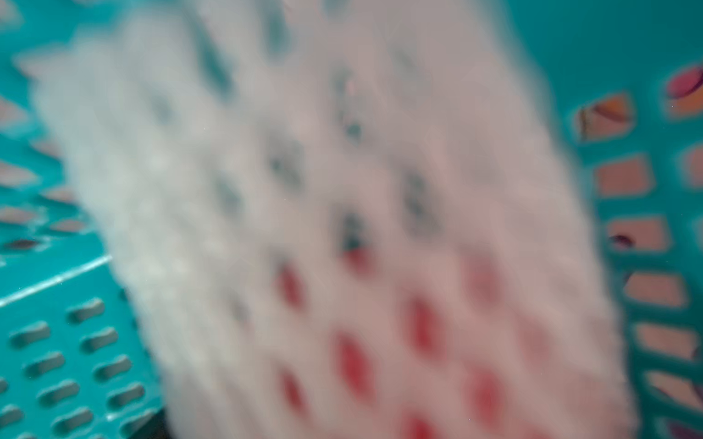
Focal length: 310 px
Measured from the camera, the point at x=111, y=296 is 3.9 inches away.
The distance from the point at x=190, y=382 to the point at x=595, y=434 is 4.5 inches.
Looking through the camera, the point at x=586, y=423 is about 3.4 inches away.
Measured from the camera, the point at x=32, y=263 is 3.7 inches away.
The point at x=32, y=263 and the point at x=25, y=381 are 1.3 inches apart.
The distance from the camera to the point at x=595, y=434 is 3.4 inches.
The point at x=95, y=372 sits 3.9 inches from the camera.
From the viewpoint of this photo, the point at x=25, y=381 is 3.8 inches away.
